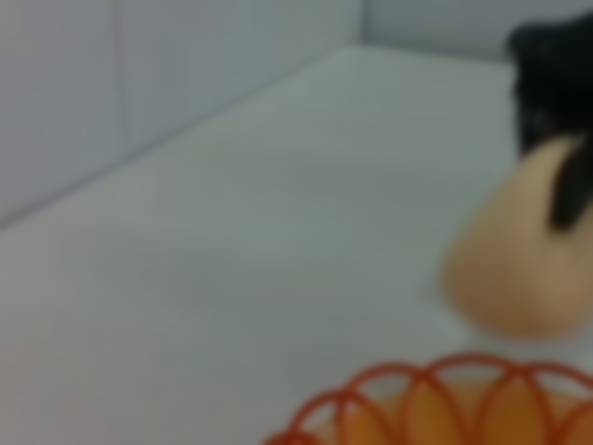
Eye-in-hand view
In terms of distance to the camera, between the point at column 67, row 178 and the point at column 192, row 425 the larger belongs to the point at column 67, row 178.
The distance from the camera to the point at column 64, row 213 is 0.650 m.
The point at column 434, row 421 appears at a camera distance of 0.414 m.
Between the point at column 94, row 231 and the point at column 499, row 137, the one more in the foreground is the point at column 94, row 231.
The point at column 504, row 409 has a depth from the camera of 0.411 m.
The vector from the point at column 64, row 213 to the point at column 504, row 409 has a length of 0.339 m.
